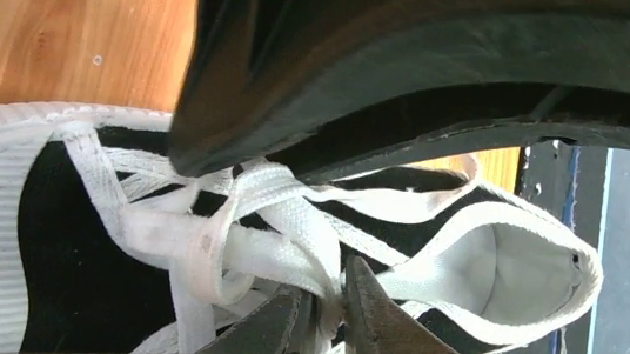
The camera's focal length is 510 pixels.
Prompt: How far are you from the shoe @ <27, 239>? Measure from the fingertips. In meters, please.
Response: About 0.077 meters

